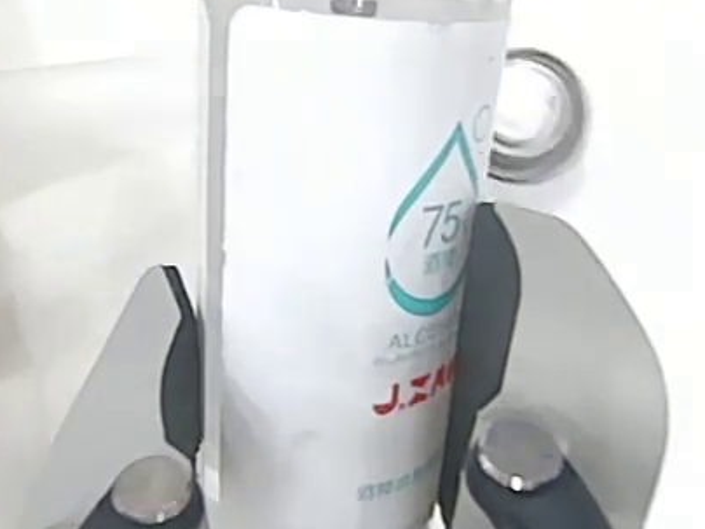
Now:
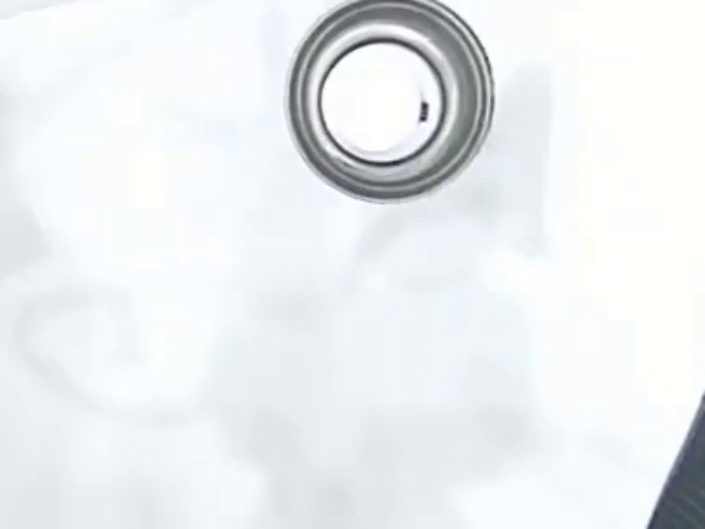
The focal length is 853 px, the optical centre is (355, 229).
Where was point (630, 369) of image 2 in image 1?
[704, 386]
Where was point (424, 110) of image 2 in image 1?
[538, 103]
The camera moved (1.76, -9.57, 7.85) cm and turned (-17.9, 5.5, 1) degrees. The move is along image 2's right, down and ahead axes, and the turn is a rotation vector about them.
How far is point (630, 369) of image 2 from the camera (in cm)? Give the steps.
Match in image 1: (704, 386)
Lens distortion: small
Without the rotation = (704, 386) rotated by (17.9, -5.5, -1) degrees = (610, 111)
Disparity in y = 111 - 369 = -258 px
Pixels from centre = 111 - 229 = -118 px
Depth = (focal length * move down - pixels from centre * move ahead) / disparity = (853 * (-9.57) - (-118) * 7.85) / (-258) = (-8163.21 - (-926.3)) / (-258) = -7236.91 / (-258) = 28.1 cm
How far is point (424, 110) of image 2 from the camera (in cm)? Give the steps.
Match in image 1: (538, 103)
Lens distortion: small
Without the rotation = (538, 103) rotated by (17.9, -5.5, -1) degrees = (463, -191)
Disparity in y = -191 - 110 = -301 px
Pixels from centre = -191 - 229 = -420 px
Depth = (focal length * move down - pixels from centre * move ahead) / disparity = (853 * (-9.57) - (-420) * 7.85) / (-301) = (-8163.21 - (-3297)) / (-301) = -4866.21 / (-301) = 16.2 cm
